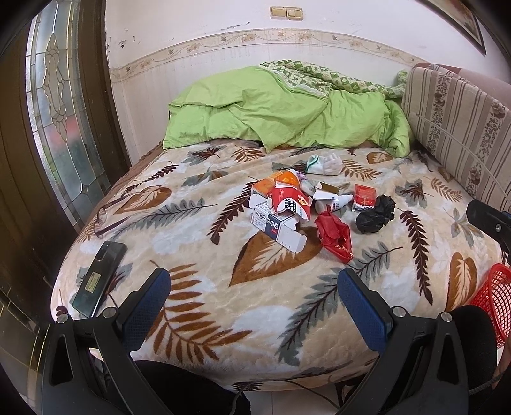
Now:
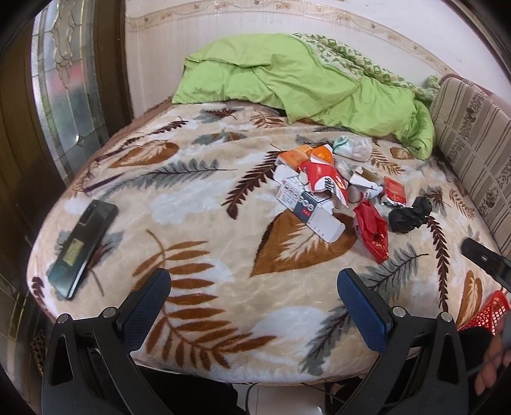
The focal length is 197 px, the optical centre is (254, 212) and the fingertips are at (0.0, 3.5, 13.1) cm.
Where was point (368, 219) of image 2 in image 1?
[328, 227]
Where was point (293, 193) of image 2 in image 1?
[262, 217]
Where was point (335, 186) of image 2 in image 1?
[295, 205]
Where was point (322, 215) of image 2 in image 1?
[285, 231]
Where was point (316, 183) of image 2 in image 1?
[279, 205]
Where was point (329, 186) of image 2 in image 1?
[289, 206]
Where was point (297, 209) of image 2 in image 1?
[267, 230]
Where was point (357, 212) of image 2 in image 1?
[318, 223]
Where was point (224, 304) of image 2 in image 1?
[209, 309]
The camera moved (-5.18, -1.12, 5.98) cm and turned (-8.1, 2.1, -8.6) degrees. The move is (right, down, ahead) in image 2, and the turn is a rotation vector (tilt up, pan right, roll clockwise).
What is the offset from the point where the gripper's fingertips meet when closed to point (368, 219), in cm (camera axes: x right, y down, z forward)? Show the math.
Same point in image 1: (328, 227)
Lens distortion: too large to triangulate
Depth by eye: about 23.2 cm
Right of the camera: about 15.2 cm
Down from the camera: about 0.9 cm
From the fingertips = (right, down, depth) - fingertips = (15.2, 0.9, 23.2) - (0.0, 3.5, 13.1) = (15.2, -2.6, 10.1) cm
Would closing now pinch that exact spot? no
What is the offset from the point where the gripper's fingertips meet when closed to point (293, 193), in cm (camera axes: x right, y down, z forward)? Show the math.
Same point in image 1: (262, 217)
Lens distortion: small
Corrected for the turn = (262, 217) rotated by (8.1, -2.1, 8.6) degrees = (256, 190)
Shift in x = 256 - 293 = -37 px
Pixels from centre = 256 - 254 = 2 px
Depth = (focal length * move right - pixels from centre * move ahead) / shift = (197 * (-5.18) - 2 * 5.98) / (-37) = (-1020.46 - 11.96) / (-37) = -1032.42 / (-37) = 27.9 cm
Right of the camera = (x - centre x) * depth / focal length = (293 - 254) * 27.9 / 197 = 5.5 cm
Down from the camera = (y - centre y) * depth / focal length = (193 - 212) * 27.9 / 197 = -2.7 cm
From the fingertips = (right, down, depth) - fingertips = (5.5, -2.7, 27.9) - (0.0, 3.5, 13.1) = (5.5, -6.2, 14.8) cm
Would closing now pinch that exact spot? no
